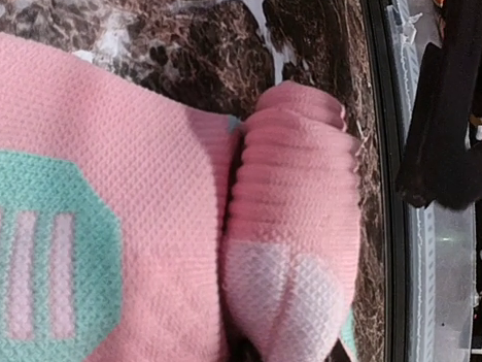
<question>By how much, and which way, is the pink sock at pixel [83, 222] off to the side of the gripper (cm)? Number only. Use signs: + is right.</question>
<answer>-3.8</answer>
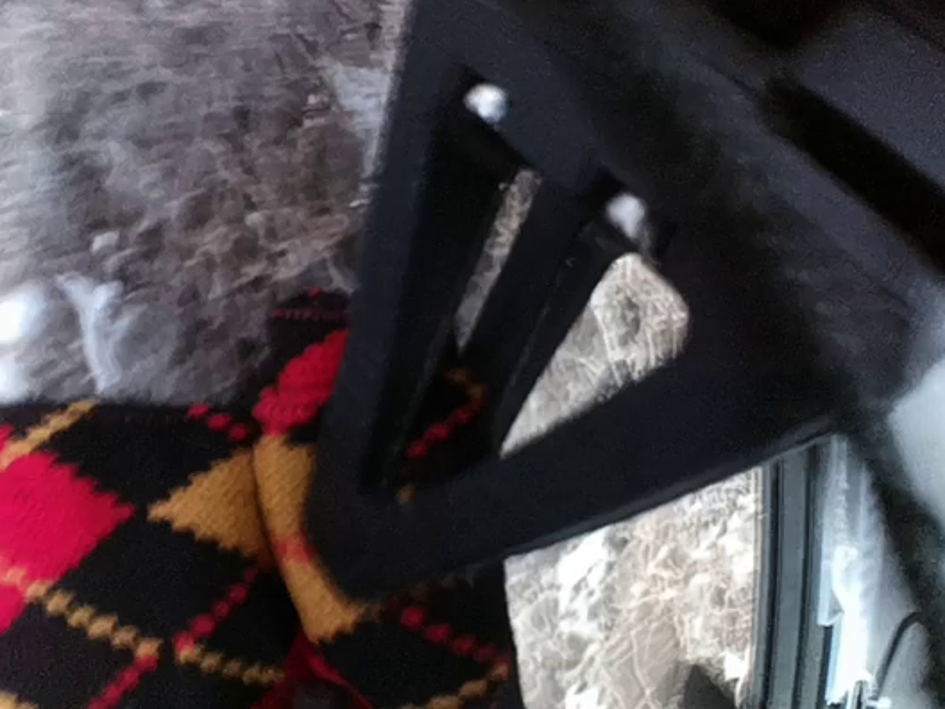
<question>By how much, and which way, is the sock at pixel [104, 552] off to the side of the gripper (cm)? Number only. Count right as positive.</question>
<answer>-5.5</answer>
